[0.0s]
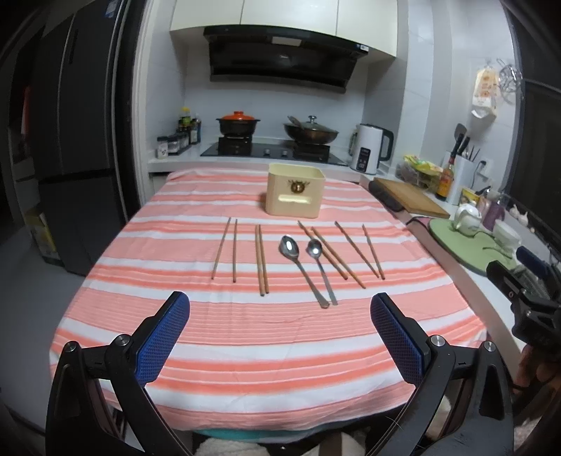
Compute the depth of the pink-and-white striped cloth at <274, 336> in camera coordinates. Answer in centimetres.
29.5

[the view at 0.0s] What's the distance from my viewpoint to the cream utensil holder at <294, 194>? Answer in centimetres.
58.8

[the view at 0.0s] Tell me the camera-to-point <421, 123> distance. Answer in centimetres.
90.1

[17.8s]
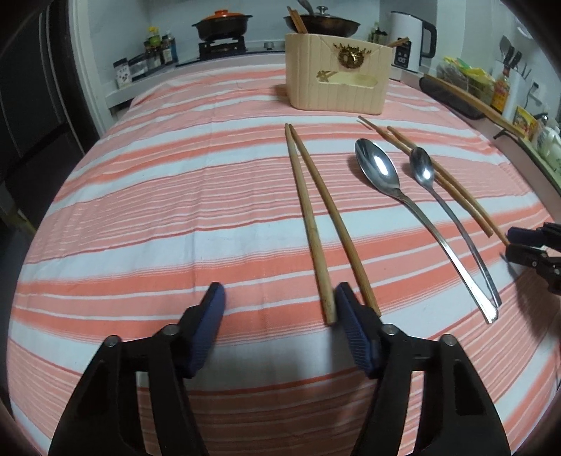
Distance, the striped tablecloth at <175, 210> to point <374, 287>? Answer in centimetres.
15.9

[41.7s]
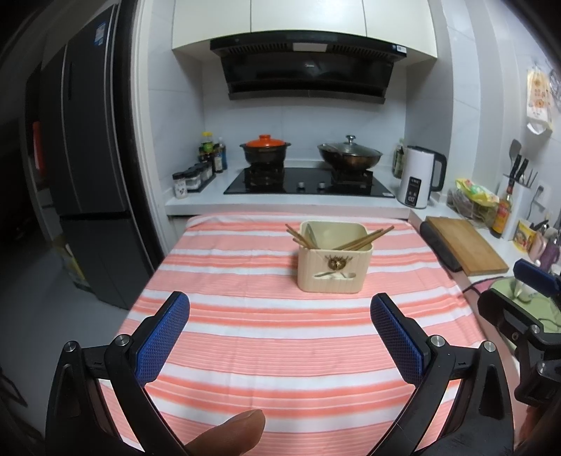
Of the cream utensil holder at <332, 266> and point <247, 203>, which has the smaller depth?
cream utensil holder at <332, 266>

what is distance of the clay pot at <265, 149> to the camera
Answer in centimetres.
92.1

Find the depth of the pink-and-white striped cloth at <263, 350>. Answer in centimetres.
36.1

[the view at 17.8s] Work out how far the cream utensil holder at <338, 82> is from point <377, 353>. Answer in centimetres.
32.5

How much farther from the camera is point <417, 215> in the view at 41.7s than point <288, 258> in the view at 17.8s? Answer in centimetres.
56.4

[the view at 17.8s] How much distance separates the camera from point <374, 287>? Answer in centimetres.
12.0

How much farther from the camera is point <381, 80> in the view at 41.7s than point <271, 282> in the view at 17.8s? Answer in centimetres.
70.7

